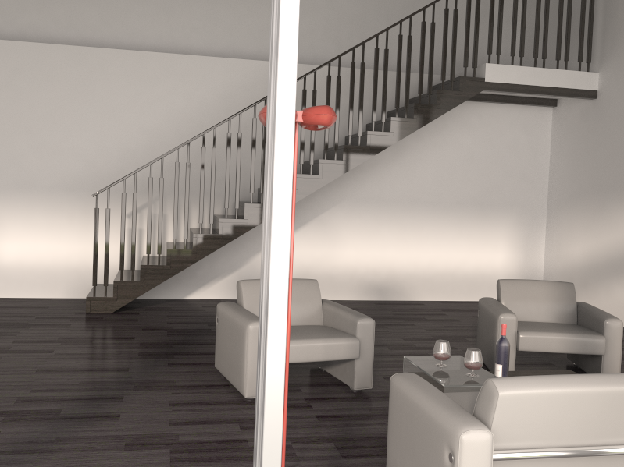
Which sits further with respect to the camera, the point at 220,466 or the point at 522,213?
the point at 522,213

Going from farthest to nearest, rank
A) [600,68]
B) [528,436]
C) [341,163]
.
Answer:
[600,68] → [341,163] → [528,436]

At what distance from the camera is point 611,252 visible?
26.7 feet

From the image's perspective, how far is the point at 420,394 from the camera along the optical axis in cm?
307

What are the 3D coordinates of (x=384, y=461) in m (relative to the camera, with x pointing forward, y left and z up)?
(3.68, -0.38, -1.20)

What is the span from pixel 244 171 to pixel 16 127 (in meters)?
2.70

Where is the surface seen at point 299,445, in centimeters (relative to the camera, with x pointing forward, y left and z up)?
(385, 7, -117)

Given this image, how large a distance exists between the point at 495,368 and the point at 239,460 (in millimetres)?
1751

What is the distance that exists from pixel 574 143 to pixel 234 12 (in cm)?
486

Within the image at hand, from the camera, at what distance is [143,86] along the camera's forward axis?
831 cm

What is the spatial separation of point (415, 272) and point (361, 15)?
3751mm

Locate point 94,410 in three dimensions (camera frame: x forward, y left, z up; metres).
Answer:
(4.29, 1.34, -1.09)

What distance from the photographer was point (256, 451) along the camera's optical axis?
2059mm

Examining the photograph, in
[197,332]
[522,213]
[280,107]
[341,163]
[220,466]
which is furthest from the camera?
[522,213]

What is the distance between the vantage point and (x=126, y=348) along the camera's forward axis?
19.5ft

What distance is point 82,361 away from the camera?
5.44 metres

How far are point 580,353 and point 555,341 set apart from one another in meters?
0.21

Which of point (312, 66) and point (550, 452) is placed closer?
point (550, 452)

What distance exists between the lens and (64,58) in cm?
809

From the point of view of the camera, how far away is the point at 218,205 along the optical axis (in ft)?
28.2

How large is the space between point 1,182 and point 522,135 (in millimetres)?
6653

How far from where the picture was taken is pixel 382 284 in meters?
9.12

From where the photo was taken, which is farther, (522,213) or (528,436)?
(522,213)
